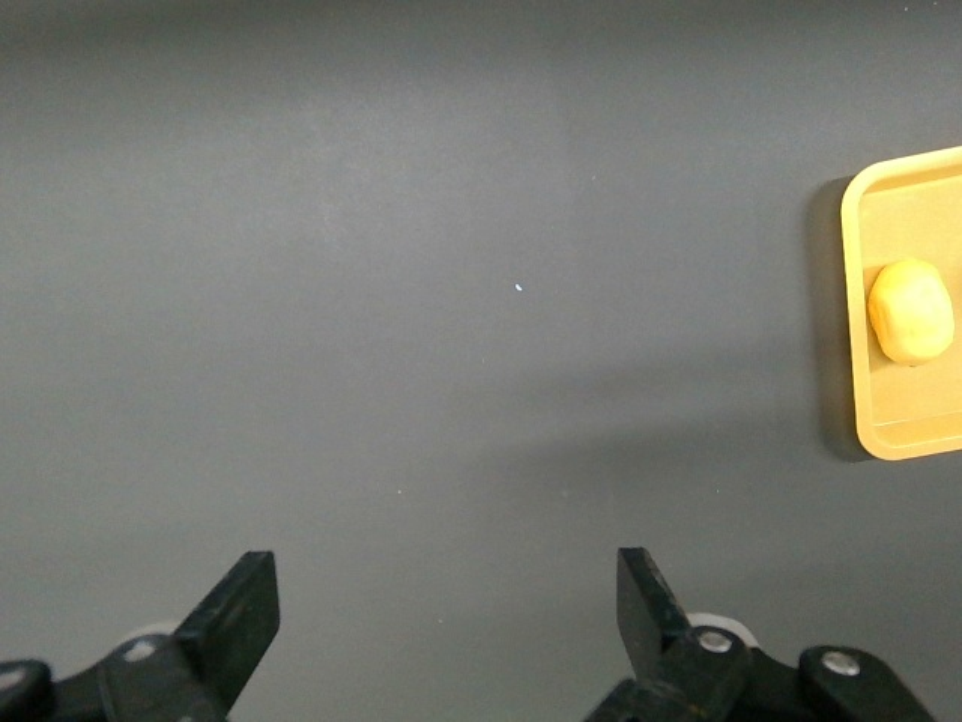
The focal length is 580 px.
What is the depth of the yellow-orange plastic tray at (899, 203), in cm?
50.8
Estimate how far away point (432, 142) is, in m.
0.502
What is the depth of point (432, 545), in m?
0.572
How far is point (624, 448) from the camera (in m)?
0.552
